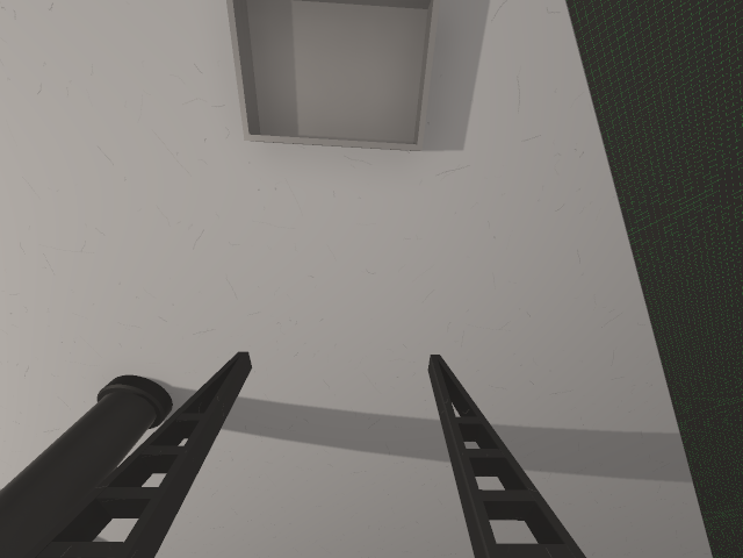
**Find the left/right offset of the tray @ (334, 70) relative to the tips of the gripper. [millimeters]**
left: 17

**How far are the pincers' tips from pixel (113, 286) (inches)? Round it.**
14

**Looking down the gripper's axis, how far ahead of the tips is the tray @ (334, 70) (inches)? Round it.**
8

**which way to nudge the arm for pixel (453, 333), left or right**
right

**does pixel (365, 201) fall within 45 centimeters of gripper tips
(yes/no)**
Yes

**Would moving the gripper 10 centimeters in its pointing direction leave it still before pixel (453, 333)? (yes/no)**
Yes

